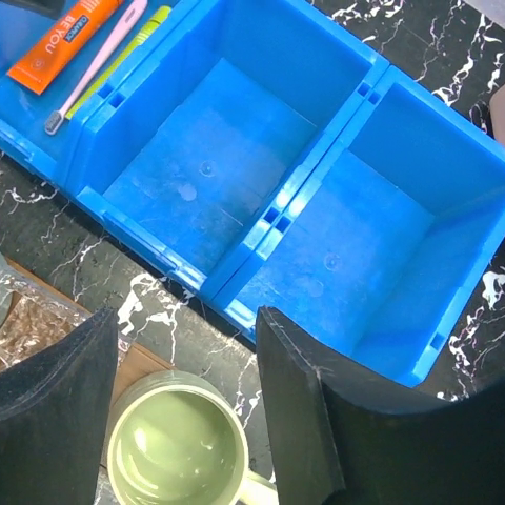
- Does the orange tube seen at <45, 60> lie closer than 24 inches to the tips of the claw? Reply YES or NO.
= YES
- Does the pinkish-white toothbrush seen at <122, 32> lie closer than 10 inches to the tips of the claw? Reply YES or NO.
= NO
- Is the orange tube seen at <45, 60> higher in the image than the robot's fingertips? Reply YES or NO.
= YES
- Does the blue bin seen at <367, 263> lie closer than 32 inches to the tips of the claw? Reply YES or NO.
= YES
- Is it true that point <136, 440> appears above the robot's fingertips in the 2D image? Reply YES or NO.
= NO
